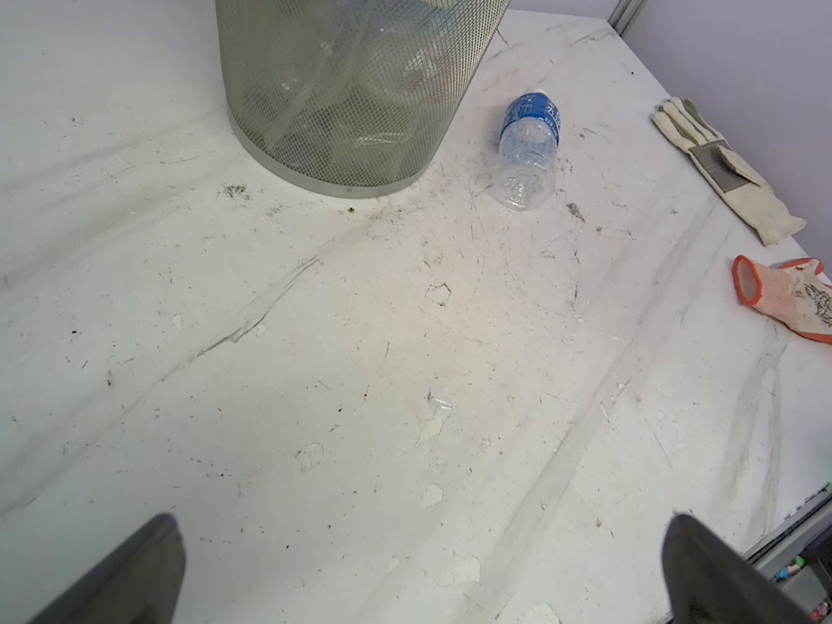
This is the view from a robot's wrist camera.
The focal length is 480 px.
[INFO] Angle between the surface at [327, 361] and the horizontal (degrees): 0°
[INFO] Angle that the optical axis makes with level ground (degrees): 55°
